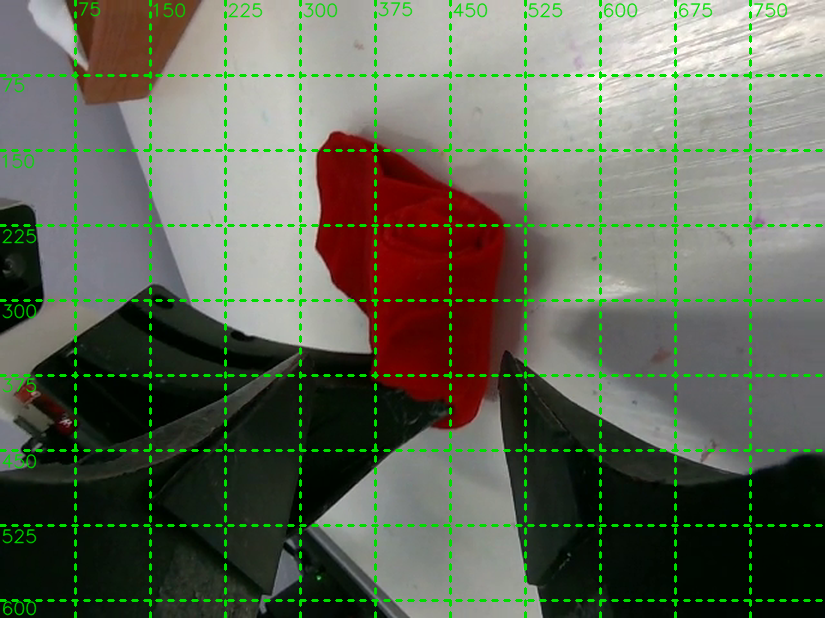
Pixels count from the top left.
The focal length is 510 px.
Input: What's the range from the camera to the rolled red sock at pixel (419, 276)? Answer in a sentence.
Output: From the look of it, the rolled red sock at pixel (419, 276) is 15.1 cm from the camera.
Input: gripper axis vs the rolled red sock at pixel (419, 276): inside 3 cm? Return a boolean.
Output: true
